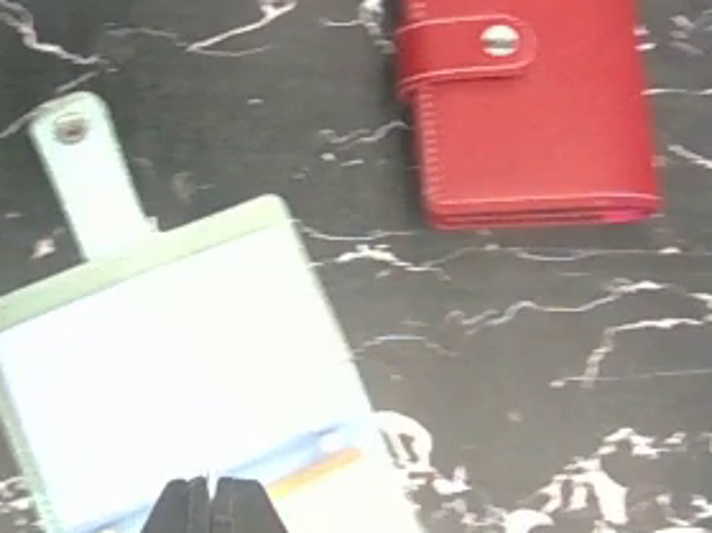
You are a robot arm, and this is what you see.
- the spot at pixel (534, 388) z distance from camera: 35 cm
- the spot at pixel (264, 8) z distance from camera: 37 cm
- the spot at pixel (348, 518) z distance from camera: 32 cm
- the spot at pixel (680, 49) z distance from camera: 39 cm
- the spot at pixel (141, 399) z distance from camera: 32 cm
